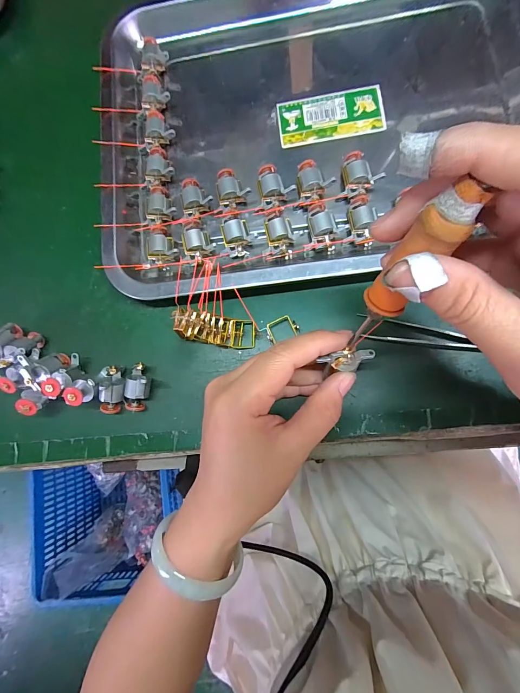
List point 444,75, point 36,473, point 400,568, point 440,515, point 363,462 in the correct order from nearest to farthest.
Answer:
point 444,75, point 400,568, point 440,515, point 363,462, point 36,473

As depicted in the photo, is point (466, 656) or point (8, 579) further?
point (8, 579)

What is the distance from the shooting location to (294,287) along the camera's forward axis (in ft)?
0.743

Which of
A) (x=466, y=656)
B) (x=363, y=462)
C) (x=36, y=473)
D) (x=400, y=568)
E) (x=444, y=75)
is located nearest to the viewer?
(x=466, y=656)

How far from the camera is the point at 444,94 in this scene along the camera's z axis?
246 millimetres

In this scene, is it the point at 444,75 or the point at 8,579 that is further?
the point at 8,579

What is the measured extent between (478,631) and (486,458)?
246 millimetres

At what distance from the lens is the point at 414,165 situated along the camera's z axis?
0.103 m

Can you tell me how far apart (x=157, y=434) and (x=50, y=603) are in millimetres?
823

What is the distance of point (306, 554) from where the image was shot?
338 mm

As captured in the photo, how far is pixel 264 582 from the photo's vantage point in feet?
1.174

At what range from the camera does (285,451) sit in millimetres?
167

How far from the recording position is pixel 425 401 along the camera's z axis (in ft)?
0.703

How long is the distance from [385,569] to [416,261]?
0.959 feet

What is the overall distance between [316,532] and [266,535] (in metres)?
0.067

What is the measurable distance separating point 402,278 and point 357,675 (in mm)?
215

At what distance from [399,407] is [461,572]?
19.3cm

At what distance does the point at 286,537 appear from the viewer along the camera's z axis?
39.9 centimetres

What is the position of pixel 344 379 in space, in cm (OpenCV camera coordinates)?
(4.7, 1.8, 18.2)

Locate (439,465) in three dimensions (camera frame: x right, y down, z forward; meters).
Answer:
(0.218, 0.144, 0.395)

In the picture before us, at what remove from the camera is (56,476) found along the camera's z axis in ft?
2.772

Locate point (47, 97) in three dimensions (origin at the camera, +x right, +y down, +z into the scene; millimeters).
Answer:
(-209, -245, 321)
